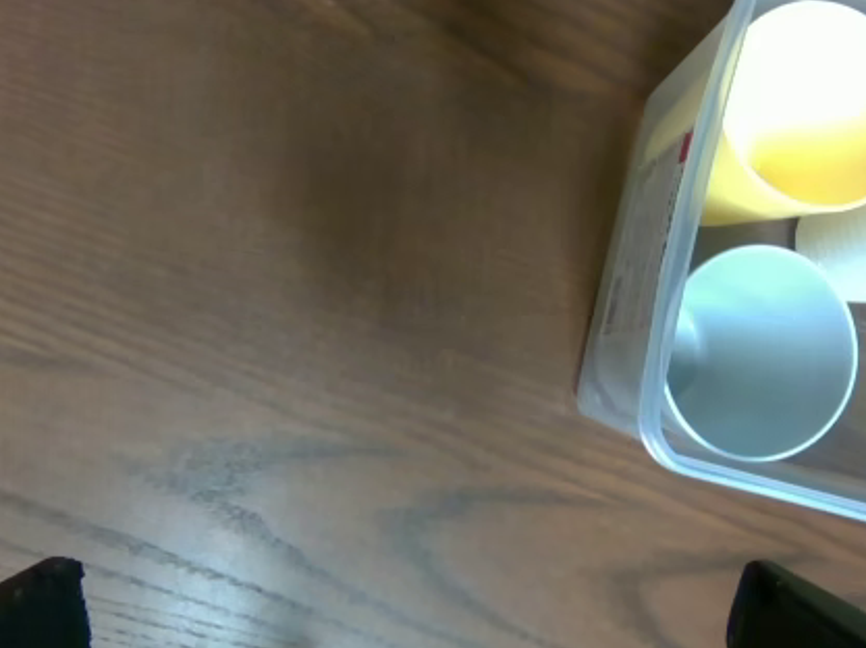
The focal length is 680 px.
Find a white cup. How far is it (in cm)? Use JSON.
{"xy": [761, 376], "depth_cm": 27.7}
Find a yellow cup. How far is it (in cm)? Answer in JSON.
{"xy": [821, 119], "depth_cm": 26.5}
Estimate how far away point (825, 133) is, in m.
0.266
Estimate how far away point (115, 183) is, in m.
0.298
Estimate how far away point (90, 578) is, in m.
0.298
